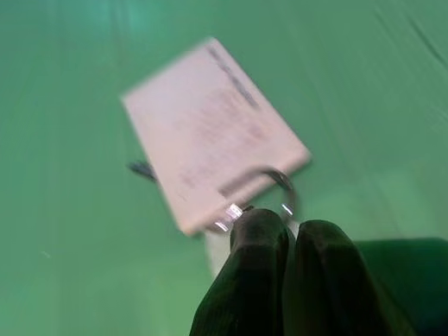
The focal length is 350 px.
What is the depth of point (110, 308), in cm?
13.4
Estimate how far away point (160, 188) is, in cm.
14.6
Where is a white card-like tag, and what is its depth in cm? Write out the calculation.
Position in the image: (208, 127)
Edges: (154, 169), (263, 96)
Size in the image = √((263 - 154)² + (169 - 96)²) = 131 px
Actual size ≈ 5.0 cm
Distance = focal length × actual size / size in the image = 350 × 5.0 / 131 = 13.4 cm
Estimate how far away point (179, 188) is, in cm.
12.9
